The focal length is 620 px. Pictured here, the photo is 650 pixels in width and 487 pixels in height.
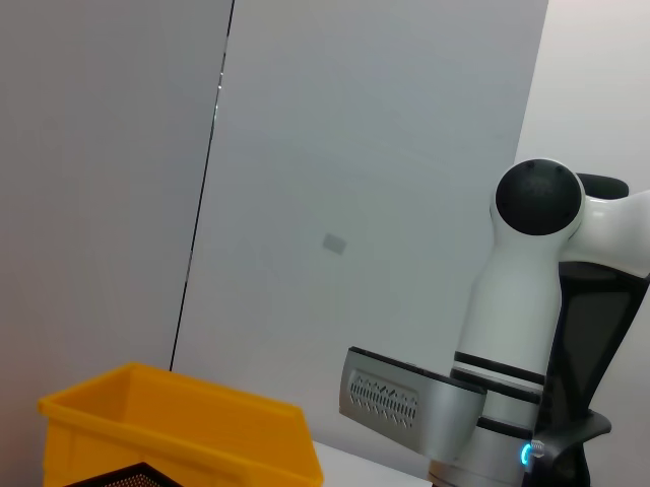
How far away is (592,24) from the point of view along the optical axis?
2.154 metres

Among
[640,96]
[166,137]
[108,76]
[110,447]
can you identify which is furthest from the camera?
[640,96]

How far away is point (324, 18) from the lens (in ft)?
2.654

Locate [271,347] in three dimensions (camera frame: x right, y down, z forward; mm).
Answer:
(-63, 140, 851)

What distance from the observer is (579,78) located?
2188 millimetres

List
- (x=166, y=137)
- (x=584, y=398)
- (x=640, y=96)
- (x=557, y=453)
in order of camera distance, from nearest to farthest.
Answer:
(x=166, y=137) < (x=557, y=453) < (x=584, y=398) < (x=640, y=96)

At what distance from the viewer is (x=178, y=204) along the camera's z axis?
0.805 metres

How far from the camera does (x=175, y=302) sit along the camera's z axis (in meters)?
0.852

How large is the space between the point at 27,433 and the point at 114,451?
183 millimetres

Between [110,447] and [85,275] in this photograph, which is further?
[85,275]

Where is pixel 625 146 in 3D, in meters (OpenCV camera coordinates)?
(1.070, -0.347, 2.176)

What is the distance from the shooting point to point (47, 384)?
2.061 ft

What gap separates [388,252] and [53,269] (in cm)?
40.5

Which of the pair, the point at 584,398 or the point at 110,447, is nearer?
the point at 110,447

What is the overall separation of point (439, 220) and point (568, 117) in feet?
5.416

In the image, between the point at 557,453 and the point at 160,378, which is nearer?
the point at 160,378

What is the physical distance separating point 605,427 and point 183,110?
113.9 centimetres

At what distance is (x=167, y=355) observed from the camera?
0.862m

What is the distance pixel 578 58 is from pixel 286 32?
1700 mm

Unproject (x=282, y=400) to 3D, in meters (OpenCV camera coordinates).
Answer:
(-0.048, 0.212, 0.852)

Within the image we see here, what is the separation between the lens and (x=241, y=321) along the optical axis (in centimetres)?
85.7

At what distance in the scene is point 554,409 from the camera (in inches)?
61.12

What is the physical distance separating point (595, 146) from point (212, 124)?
5.795 feet
